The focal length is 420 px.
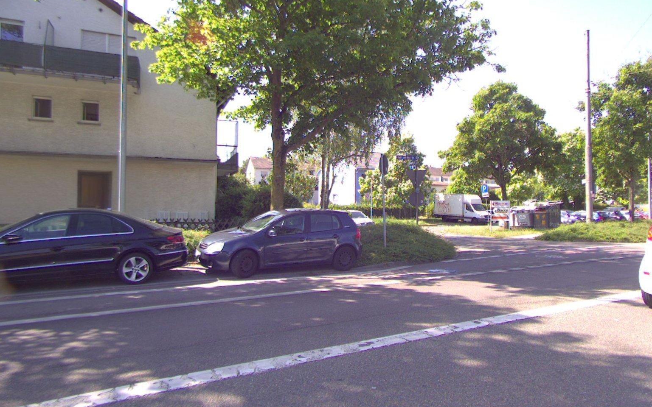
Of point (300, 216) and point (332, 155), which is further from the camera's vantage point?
point (332, 155)

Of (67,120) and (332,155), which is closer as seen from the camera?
(67,120)

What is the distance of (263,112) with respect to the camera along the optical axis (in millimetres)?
16130

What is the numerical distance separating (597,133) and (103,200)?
24.1 m

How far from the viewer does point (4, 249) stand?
7.34 m

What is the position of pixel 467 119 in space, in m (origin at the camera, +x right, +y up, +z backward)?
(9.49, 5.42, -27.71)

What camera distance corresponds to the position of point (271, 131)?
1306cm

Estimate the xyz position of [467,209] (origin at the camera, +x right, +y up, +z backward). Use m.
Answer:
(15.23, -0.59, -44.41)

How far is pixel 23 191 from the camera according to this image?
16.1 meters

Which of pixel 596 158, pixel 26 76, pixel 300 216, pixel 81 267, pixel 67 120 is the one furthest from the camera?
pixel 596 158

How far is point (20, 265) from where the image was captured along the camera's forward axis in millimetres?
7420

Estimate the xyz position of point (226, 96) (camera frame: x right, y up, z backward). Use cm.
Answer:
(-305, 315, -1282)

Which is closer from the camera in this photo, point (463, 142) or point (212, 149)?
point (212, 149)

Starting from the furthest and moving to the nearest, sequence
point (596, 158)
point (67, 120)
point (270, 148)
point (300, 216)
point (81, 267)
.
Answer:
point (596, 158), point (67, 120), point (270, 148), point (300, 216), point (81, 267)

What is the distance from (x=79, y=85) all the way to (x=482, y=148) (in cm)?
2276

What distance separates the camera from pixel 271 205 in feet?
42.9

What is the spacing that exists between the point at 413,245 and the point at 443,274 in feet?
10.7

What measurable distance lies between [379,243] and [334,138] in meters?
8.27

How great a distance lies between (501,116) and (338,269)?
1970cm

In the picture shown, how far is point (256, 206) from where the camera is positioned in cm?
1645

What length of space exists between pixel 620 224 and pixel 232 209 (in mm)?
19300

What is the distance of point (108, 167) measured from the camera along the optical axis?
1702 cm

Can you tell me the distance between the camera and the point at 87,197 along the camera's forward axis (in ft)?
54.9
